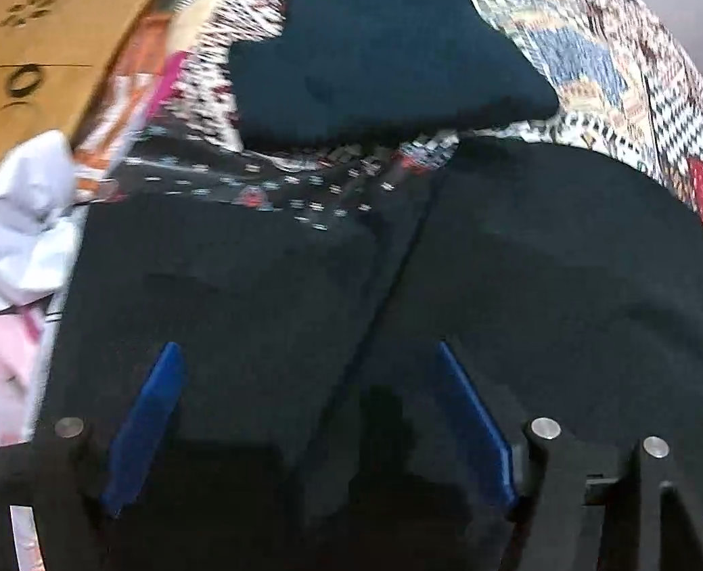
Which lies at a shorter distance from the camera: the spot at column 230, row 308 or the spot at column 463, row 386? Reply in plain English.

The spot at column 463, row 386.

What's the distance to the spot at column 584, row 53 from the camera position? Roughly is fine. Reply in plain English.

321 mm from the camera.

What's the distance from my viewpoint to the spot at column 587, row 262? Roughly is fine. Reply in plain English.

Depth: 185 mm.

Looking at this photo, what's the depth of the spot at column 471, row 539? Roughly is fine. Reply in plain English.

Somewhere near 127 mm.

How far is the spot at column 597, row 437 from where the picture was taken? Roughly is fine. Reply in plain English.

Around 146 mm.

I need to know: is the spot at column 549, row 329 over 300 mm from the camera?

No

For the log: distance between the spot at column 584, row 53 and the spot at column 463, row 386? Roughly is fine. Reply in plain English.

It comes to 397 mm.

